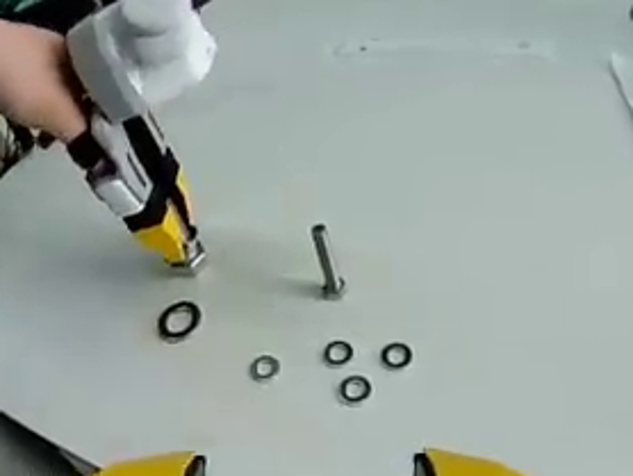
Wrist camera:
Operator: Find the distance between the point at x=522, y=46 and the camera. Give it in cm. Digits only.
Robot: 57
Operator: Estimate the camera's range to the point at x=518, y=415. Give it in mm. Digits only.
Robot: 242
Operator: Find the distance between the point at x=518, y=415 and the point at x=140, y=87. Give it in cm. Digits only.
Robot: 28
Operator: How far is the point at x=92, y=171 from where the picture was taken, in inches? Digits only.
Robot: 11
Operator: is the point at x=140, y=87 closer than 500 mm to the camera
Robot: Yes
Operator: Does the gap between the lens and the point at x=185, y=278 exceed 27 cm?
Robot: Yes
